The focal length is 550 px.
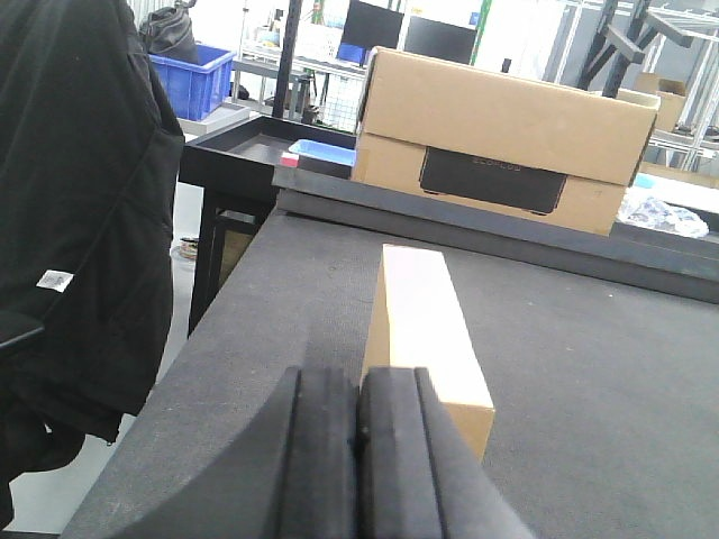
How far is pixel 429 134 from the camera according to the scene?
3.019 ft

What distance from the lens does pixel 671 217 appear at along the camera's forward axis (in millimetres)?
1701

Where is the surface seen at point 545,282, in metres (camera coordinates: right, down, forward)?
(0.327, 0.060, 0.908)

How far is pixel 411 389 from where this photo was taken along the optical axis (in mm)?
99

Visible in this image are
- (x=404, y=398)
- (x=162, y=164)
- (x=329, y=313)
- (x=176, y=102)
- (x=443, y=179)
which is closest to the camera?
(x=404, y=398)

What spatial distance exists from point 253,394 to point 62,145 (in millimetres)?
494

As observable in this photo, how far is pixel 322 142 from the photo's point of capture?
185.2 cm

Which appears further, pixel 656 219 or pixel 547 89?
pixel 656 219

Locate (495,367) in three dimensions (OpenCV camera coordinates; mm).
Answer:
(170, 137, 625)

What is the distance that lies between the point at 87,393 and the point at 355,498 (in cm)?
86.7

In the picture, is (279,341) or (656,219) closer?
(279,341)

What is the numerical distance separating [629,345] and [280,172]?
1.915 feet

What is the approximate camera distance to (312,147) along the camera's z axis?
1704 mm

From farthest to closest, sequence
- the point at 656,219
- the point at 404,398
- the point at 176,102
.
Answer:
the point at 656,219 → the point at 176,102 → the point at 404,398

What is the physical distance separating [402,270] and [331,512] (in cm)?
37.3

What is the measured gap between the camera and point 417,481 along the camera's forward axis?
77 millimetres

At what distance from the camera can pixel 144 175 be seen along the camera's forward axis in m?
0.82

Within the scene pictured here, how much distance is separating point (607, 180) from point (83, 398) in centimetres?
90.6

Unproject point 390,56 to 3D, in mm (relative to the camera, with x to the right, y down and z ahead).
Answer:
(72, -297, 874)

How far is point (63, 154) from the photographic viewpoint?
0.78m

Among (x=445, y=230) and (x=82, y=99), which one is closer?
(x=82, y=99)

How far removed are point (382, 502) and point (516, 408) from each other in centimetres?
53.0

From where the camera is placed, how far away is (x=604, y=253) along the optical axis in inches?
37.60
